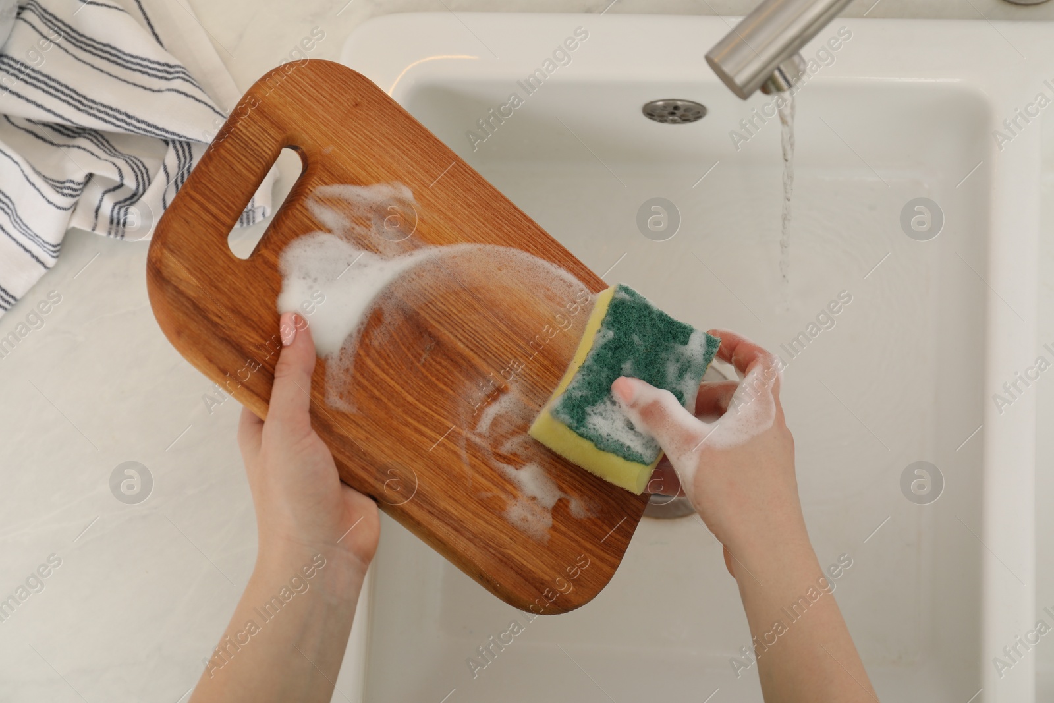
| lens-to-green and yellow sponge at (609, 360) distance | 487 mm |
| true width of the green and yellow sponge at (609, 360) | 68 mm |
